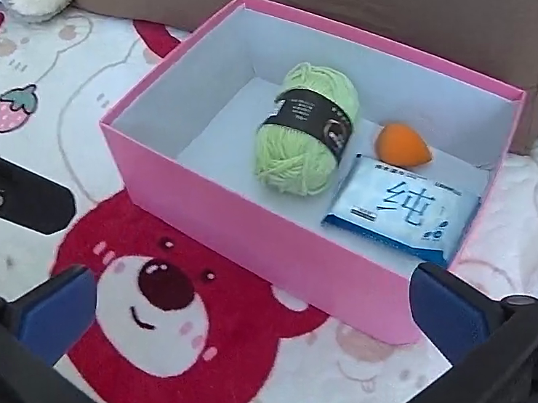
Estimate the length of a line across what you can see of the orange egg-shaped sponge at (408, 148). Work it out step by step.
Physical size ≈ 5.5 cm
Edge pixels: (377, 136), (431, 158)
Size in the image = √((431 − 377)² + (158 − 136)²) = 58 px
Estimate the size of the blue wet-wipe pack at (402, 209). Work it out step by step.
Physical size ≈ 11.7 cm
Edge pixels: (339, 186), (465, 233)
Size in the image = √((465 − 339)² + (233 − 186)²) = 134 px
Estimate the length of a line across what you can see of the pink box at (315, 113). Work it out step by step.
Physical size ≈ 23.3 cm
Edge pixels: (243, 266), (356, 28)
Size in the image = √((356 − 243)² + (266 − 28)²) = 263 px
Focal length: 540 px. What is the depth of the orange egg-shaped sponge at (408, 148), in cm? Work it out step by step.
Distance = focal length × physical size ÷ size in the image = 540 × 5.5 ÷ 58 = 51.2 cm
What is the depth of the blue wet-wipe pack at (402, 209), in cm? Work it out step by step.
Distance = focal length × physical size ÷ size in the image = 540 × 11.7 ÷ 134 = 47.1 cm
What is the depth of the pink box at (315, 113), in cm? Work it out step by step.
Distance = focal length × physical size ÷ size in the image = 540 × 23.3 ÷ 263 = 47.8 cm
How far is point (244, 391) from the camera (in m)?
0.376
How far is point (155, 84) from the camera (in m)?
0.466
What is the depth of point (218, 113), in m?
0.570
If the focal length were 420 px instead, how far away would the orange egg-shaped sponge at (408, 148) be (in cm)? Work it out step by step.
Distance = focal length × physical size ÷ size in the image = 420 × 5.5 ÷ 58 = 39.8 cm
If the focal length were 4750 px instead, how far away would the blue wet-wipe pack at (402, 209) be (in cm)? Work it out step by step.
Distance = focal length × physical size ÷ size in the image = 4750 × 11.7 ÷ 134 = 414.7 cm
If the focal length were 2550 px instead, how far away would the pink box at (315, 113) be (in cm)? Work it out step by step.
Distance = focal length × physical size ÷ size in the image = 2550 × 23.3 ÷ 263 = 225.9 cm
